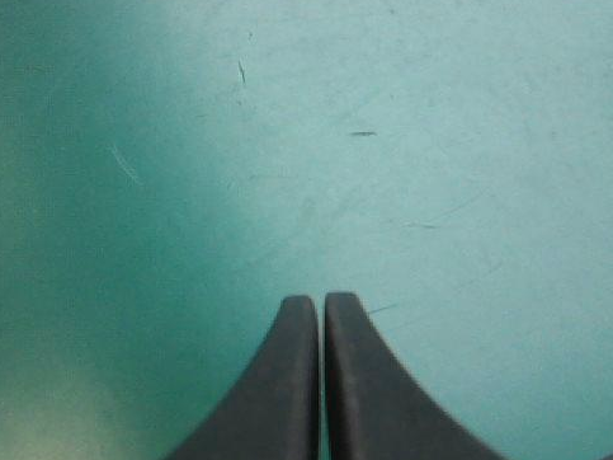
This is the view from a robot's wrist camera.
Does the point at <425, 439> appear deeper in the image than the point at <250, 202>? (yes/no) No
Could you estimate how far the point at <5, 292> is from the camera? (Unit: inches) It's about 7.7 inches away.
Give an estimate of the distance between the point at <5, 292> and the point at <250, 202>. (Unit: inches) Around 3.1 inches, point to point.
closest to cam between the point at <94, 36> and the point at <557, 458>? The point at <557, 458> is the nearer one.
The point at <222, 22> is how far from the camera? (Unit: inches) 8.3 inches from the camera.
Please tell me the depth of the point at <518, 175> as seen from the camera. (Unit: inches) I'd say 7.8 inches.
